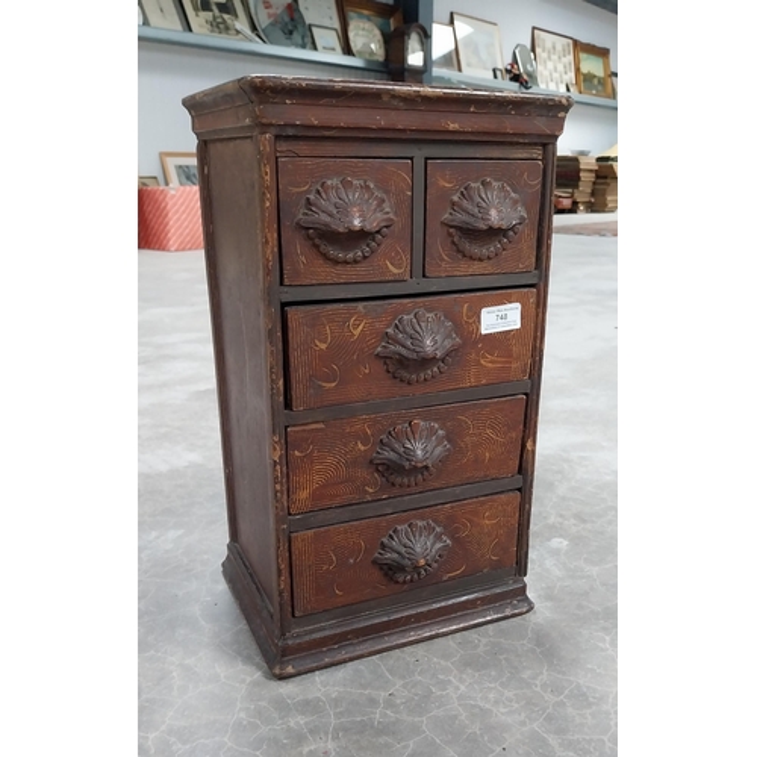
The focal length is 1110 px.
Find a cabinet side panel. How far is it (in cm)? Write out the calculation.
Pixel: (242, 348)
Edge pixels: (229, 140), (274, 603)
Size in the image = sqrt((274 - 229)^2 + (603 - 140)^2) = 465 px
Physical size: about 43.6 cm
Distance from the camera = focal length * physical size / size in the image = 1110 * 43.6 / 465 = 104.1 cm
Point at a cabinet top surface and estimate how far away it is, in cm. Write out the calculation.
Pixel: (370, 99)
Edge pixels: (188, 96), (570, 105)
Size in the image = sqrt((570 - 188)^2 + (105 - 96)^2) = 382 px
Physical size: about 31.7 cm
Distance from the camera = focal length * physical size / size in the image = 1110 * 31.7 / 382 = 92.1 cm
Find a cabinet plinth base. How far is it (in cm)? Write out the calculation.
Pixel: (365, 626)
Edge pixels: (250, 629), (532, 607)
Size in the image = sqrt((532 - 250)^2 + (629 - 607)^2) = 283 px
Physical size: about 27.4 cm
Distance from the camera = focal length * physical size / size in the image = 1110 * 27.4 / 283 = 107.5 cm
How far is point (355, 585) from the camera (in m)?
1.052
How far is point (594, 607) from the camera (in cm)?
113.3
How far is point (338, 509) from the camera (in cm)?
102.2
